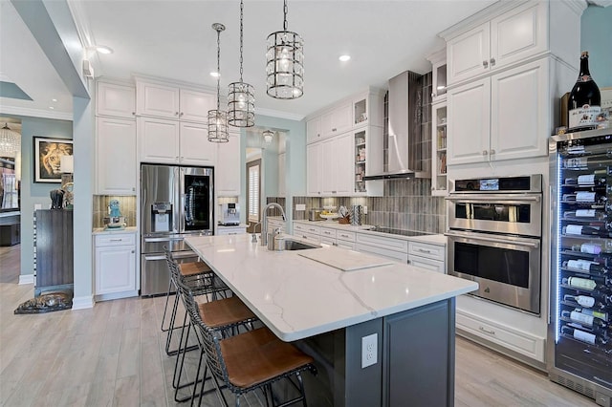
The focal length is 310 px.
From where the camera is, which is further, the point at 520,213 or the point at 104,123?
the point at 104,123

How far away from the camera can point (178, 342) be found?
283cm

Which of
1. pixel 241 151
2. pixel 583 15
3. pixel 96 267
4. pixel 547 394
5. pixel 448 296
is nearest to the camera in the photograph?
pixel 448 296

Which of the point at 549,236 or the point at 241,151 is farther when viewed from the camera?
the point at 241,151

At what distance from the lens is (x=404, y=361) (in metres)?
1.36

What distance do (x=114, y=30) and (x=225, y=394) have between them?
3273 mm

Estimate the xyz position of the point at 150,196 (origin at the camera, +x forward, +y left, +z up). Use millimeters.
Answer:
(4043, 2024, 93)

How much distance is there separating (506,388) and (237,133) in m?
4.20

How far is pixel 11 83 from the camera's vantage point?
411 cm

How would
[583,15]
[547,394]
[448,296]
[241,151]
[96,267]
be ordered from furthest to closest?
[241,151]
[96,267]
[583,15]
[547,394]
[448,296]

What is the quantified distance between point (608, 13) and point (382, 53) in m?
1.81

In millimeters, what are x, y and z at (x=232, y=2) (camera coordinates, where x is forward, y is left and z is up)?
(2479, 584, 1607)

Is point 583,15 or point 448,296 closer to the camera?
point 448,296

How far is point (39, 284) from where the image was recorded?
12.9 feet

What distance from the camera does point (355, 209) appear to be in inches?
189

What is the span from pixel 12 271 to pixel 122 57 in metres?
4.52

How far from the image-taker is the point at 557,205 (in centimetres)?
218

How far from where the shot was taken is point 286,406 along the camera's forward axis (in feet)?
5.21

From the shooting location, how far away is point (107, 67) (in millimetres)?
3697

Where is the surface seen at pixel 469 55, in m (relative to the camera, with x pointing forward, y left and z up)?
(2.77, -1.46, 1.32)

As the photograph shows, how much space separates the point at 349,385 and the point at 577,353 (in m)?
1.92

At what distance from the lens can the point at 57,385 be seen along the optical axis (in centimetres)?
219

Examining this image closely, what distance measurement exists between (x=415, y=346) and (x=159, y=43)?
3467 mm
